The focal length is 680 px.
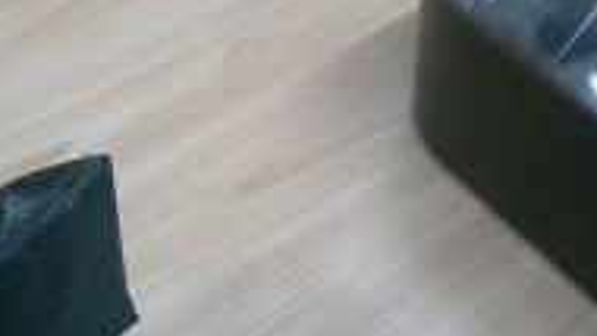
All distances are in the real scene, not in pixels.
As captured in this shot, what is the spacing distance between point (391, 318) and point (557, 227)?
5.3 cm

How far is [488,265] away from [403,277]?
26 mm

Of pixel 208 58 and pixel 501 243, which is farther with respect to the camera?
pixel 208 58

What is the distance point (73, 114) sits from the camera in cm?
25.3

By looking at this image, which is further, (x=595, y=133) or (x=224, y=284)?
(x=224, y=284)

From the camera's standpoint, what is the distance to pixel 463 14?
6.95 inches

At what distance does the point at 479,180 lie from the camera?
208 mm

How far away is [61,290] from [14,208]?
1.0cm

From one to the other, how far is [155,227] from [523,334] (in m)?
0.115

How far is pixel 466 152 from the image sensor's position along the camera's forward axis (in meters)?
0.206

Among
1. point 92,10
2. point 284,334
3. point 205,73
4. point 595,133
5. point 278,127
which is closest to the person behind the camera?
point 595,133

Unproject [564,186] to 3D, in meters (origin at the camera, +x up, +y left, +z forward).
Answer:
(-0.005, -0.070, 0.173)

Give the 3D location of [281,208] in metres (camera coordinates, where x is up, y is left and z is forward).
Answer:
(-0.013, 0.005, 0.218)

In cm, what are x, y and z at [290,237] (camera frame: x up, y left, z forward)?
(-2.1, 0.2, 21.1)

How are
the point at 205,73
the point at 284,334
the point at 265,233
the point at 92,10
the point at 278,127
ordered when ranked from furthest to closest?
1. the point at 92,10
2. the point at 205,73
3. the point at 278,127
4. the point at 265,233
5. the point at 284,334

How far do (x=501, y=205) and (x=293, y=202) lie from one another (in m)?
0.065

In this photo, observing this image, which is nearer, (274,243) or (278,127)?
(274,243)

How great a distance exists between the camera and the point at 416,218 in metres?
0.211

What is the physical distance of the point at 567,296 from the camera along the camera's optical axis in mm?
189

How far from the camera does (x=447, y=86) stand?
19.9 centimetres

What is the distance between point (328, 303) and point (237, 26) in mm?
130

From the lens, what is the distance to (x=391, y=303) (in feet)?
0.636

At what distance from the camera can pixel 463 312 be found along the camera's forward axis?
190 millimetres
